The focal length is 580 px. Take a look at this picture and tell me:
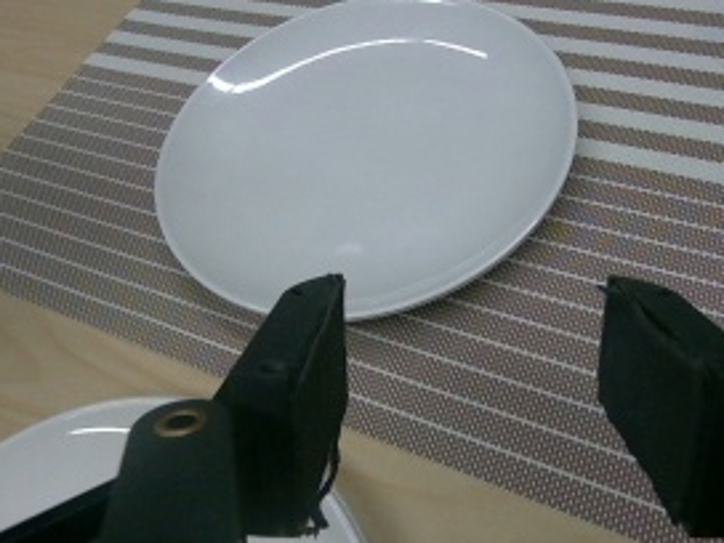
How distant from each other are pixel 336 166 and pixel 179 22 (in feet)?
0.613

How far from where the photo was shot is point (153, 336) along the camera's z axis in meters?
0.266

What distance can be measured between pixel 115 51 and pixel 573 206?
1.021ft

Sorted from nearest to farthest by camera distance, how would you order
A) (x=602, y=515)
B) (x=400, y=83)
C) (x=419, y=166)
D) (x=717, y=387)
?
(x=717, y=387) → (x=602, y=515) → (x=419, y=166) → (x=400, y=83)

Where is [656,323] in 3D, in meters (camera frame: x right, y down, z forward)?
(0.041, 0.007, 0.077)

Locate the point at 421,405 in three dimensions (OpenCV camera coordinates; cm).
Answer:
(2.3, 5.1, 21.7)

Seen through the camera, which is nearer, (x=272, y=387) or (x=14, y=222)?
(x=272, y=387)

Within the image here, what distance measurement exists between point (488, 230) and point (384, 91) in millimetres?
110

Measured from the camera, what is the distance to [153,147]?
333 mm

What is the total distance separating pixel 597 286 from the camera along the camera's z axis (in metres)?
0.222

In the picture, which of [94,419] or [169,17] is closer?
[94,419]

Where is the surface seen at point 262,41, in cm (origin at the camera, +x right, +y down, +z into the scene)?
(-5.5, -12.9, 33.3)

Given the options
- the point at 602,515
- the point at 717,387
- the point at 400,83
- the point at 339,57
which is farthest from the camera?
the point at 339,57

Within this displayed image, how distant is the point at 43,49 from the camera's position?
416 mm

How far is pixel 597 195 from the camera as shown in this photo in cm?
24.4

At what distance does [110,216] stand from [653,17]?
0.302 meters

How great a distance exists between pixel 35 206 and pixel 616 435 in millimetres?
311

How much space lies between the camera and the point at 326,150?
294 mm

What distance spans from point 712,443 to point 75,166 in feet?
1.145

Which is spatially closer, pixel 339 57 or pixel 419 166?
pixel 419 166

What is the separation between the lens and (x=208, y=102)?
1.048 feet

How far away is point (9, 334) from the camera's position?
0.288 m

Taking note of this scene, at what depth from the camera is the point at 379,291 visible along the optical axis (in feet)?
0.766
